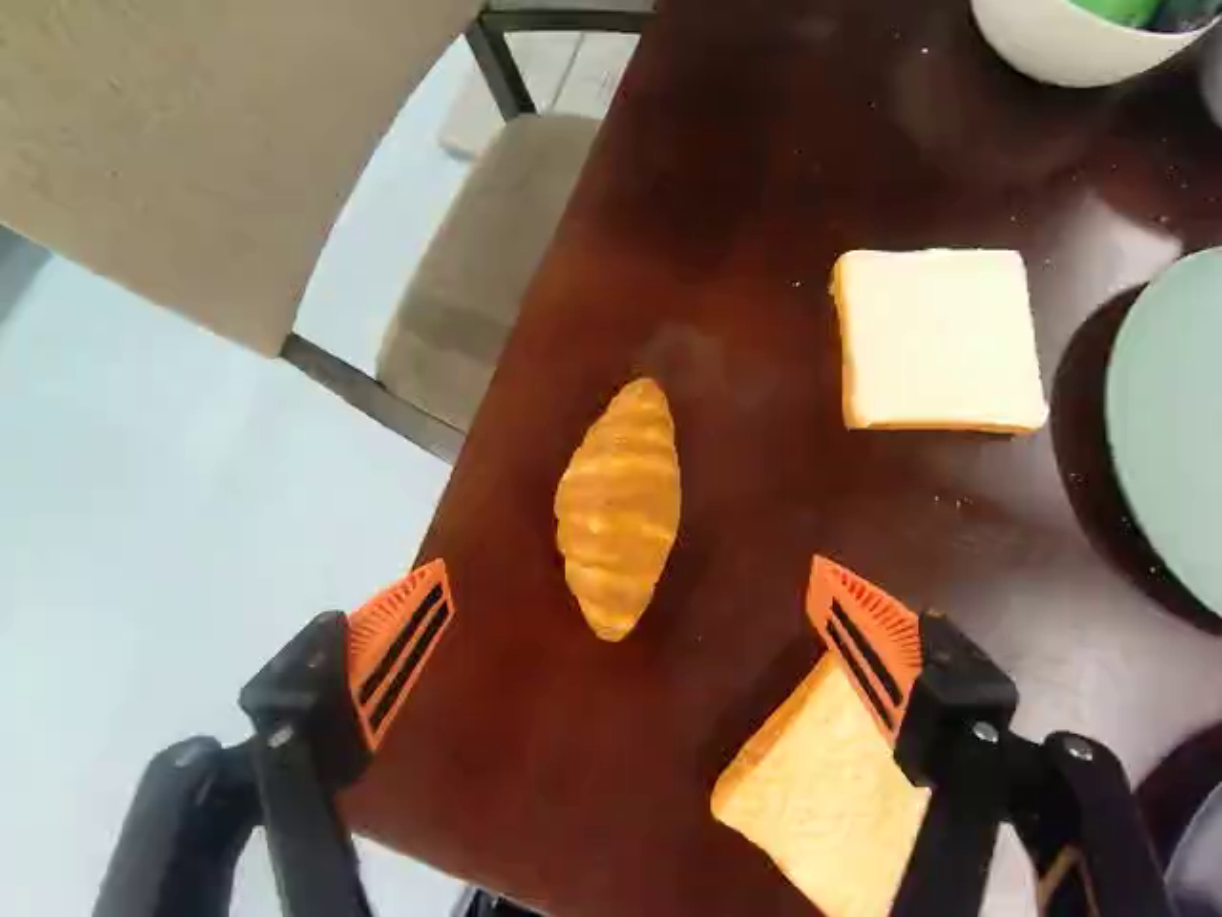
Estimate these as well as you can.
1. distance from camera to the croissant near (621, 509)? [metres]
0.228
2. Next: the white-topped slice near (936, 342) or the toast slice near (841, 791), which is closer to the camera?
toast slice
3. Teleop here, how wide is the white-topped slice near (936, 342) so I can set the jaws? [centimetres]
11.6
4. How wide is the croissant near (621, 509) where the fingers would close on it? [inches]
2.6
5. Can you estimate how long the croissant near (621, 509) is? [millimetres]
135
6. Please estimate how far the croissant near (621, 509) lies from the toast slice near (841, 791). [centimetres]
18.5
